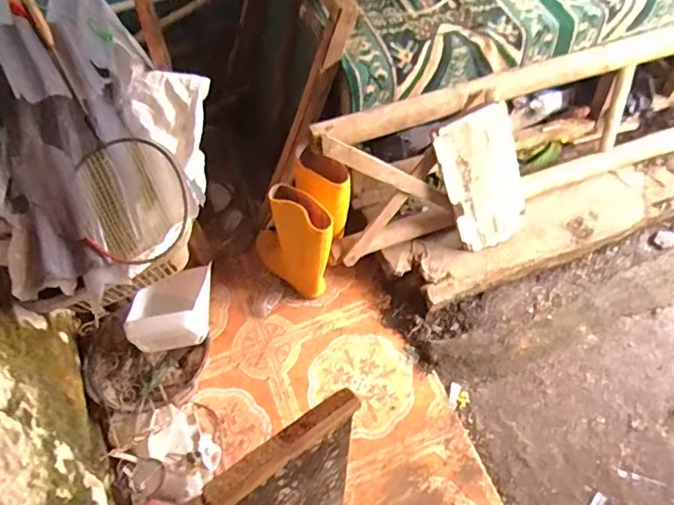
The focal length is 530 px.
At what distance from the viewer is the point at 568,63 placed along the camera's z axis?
134.1cm

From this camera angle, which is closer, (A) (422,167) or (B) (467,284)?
(A) (422,167)

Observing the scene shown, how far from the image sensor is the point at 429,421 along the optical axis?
1372mm

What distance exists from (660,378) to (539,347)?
1.092 feet

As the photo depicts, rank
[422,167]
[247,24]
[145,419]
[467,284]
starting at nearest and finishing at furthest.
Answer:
[145,419] < [422,167] < [467,284] < [247,24]

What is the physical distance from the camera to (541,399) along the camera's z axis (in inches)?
55.96

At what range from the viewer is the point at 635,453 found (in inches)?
52.96

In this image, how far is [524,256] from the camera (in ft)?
4.879

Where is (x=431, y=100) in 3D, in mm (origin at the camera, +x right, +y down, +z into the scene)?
(226, -365, 1266)

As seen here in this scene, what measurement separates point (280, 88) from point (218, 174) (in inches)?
14.01

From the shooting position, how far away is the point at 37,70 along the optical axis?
971 mm

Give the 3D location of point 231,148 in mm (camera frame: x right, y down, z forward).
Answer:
(-346, -341, 1734)

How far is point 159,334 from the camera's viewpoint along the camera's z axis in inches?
48.96

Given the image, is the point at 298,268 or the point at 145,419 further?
the point at 298,268

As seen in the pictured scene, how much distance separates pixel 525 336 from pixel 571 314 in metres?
0.157

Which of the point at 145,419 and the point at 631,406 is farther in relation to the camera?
the point at 631,406

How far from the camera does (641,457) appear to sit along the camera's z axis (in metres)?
1.339

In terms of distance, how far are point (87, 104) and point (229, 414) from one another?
84.5cm

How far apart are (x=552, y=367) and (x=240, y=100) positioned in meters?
1.230

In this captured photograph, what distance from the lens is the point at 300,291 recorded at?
1.546m

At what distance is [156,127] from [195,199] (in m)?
0.249

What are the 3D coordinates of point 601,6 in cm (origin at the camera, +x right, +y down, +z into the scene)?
(64.2, -59.7, 128.2)

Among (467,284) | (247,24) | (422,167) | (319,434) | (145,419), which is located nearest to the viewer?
(319,434)
